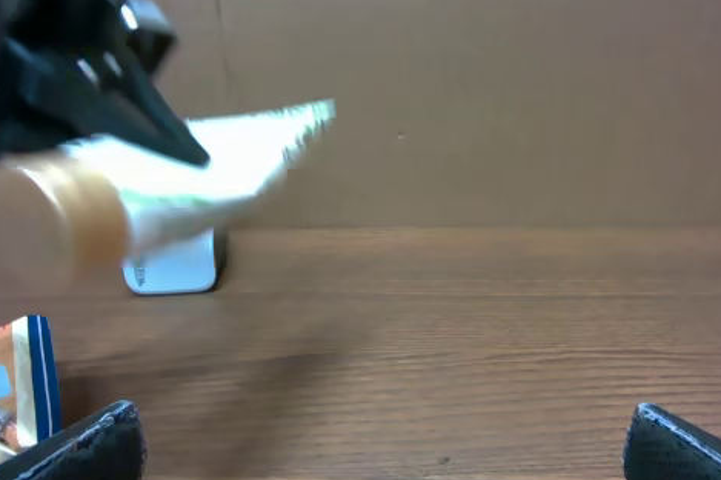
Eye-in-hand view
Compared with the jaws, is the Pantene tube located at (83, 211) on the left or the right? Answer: left
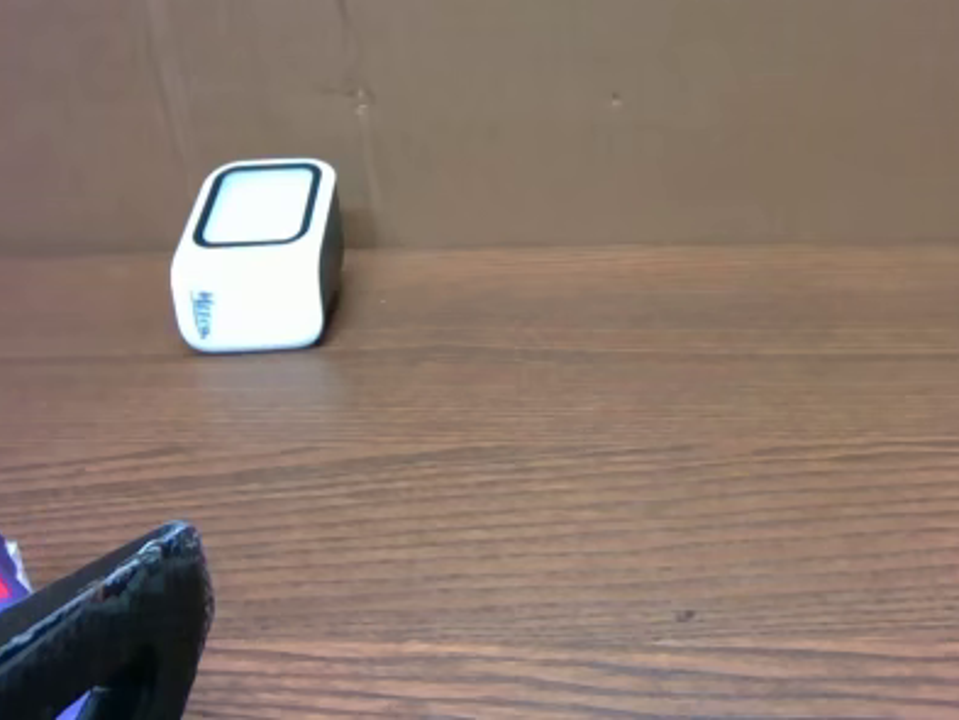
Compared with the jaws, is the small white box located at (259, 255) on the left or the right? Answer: left
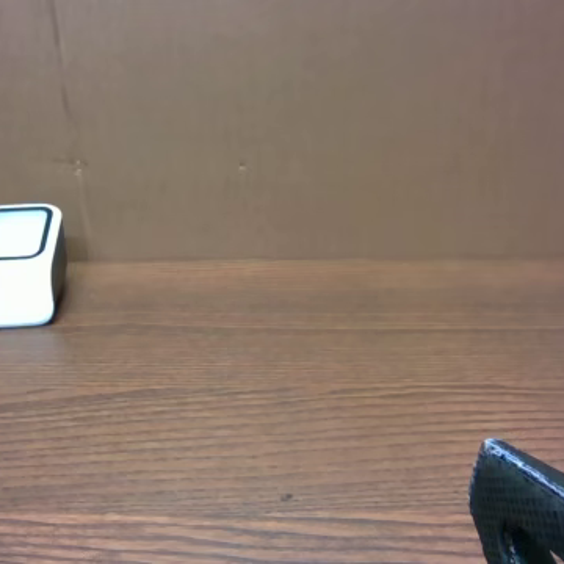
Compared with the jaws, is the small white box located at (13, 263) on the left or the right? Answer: left
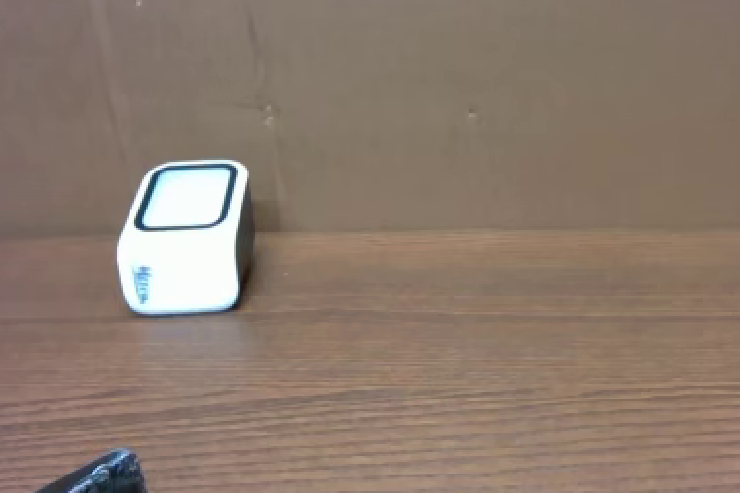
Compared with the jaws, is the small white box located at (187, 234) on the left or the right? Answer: left
